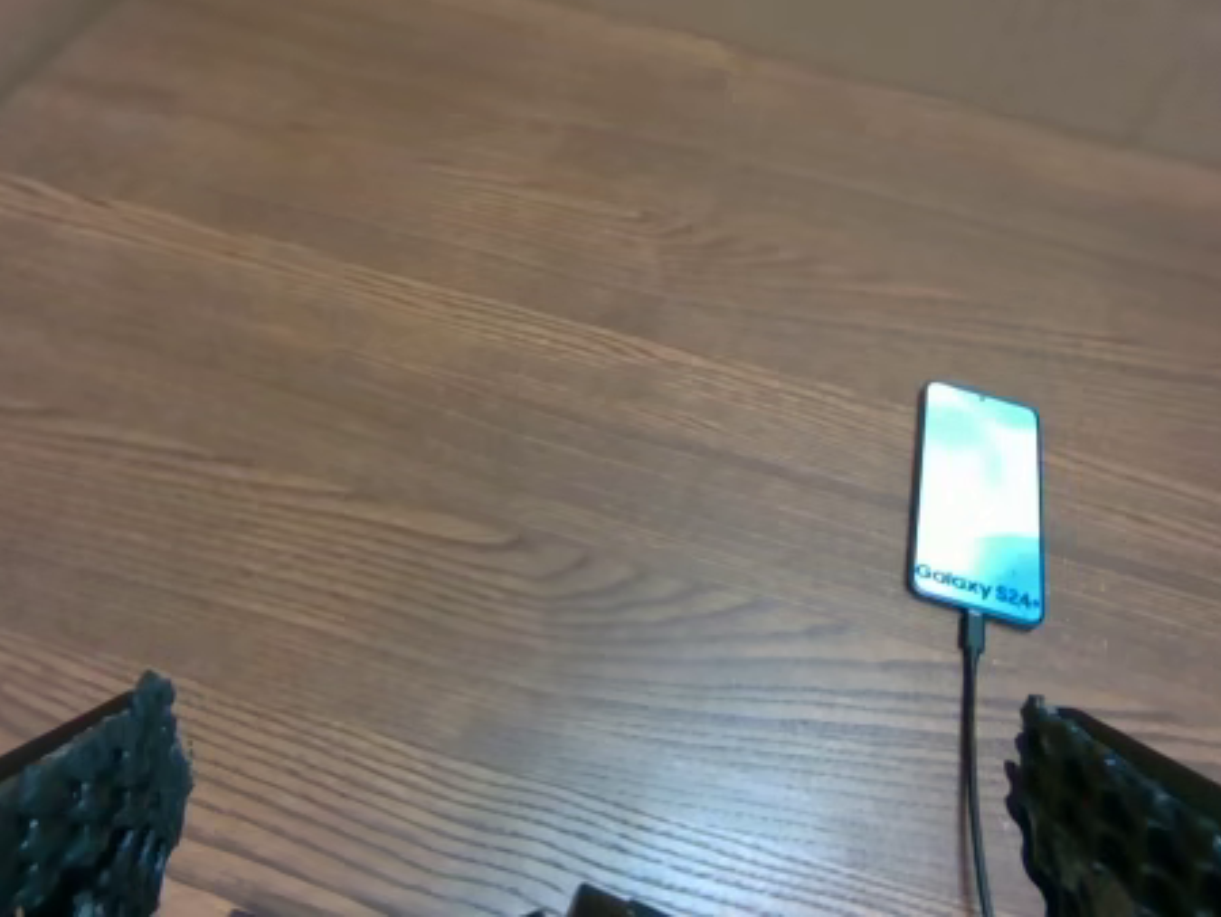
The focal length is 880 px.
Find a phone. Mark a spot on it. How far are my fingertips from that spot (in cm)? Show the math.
Where the fingertips would meet: at (599, 743), depth ~ 9.5 cm
Phone: at (975, 568), depth ~ 49.7 cm
Forward = object depth - fingertip depth = 49.7 - 9.5 = 40.2 cm
Right of the fingertips ~ 20.9 cm
Down from the fingertips ~ 4.4 cm
Straight-line distance = sqrt(forward**2 + right**2 + down**2) = sqrt(40.2**2 + 20.9**2 + 4.4**2) = 45.5 cm
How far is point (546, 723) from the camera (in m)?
0.427
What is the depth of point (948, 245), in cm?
66.8
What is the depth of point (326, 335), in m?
0.546
